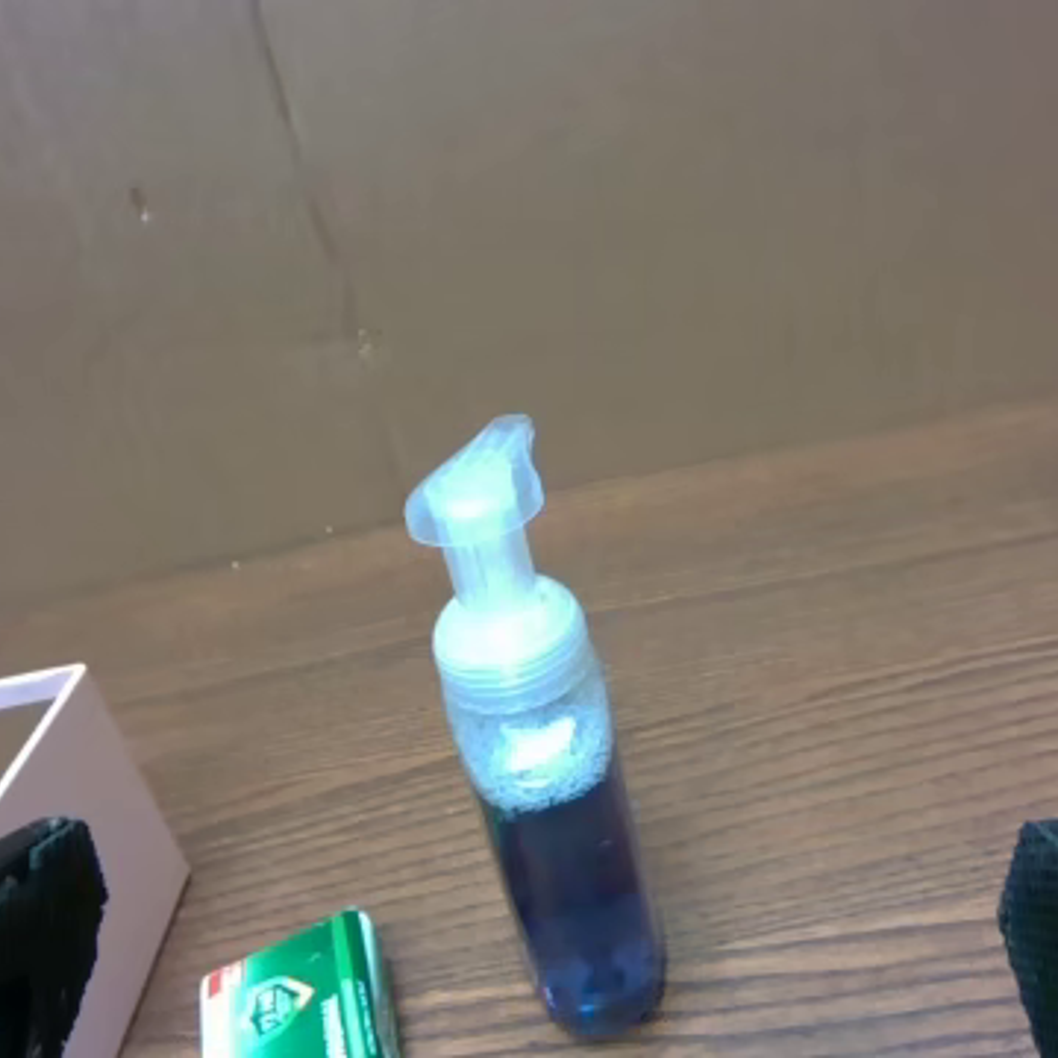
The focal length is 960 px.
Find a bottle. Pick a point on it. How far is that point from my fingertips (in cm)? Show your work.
Where the fingertips would meet: pixel (536, 875), depth ≈ 9.5 cm
Bottle: pixel (518, 662), depth ≈ 23.8 cm
Ahead = object depth − fingertip depth = 23.8 − 9.5 = 14.3 cm
Right of the fingertips ≈ -0.5 cm
Down from the fingertips ≈ -0.1 cm
Straight-line distance = √(ahead² + right² + down²) = √(14.3² + (-0.5)² + (-0.1)²) = 14.3 cm
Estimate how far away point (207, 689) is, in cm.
50.7
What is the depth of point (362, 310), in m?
0.572
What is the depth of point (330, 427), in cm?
60.7
